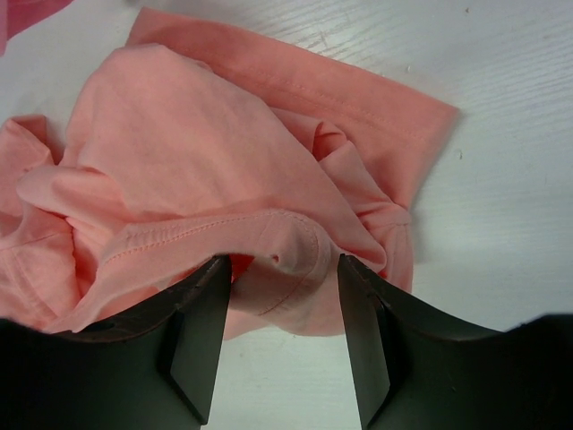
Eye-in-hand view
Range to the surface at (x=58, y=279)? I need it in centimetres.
About 20.8 cm from the camera.
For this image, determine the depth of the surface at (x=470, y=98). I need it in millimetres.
Somewhere near 175 mm.
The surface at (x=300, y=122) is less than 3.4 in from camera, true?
Nope
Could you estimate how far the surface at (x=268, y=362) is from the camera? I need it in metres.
About 0.252 m.
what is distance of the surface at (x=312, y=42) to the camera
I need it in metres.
Looks like 0.196 m.
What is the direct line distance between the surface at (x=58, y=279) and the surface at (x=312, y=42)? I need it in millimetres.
Straight line: 202 mm.
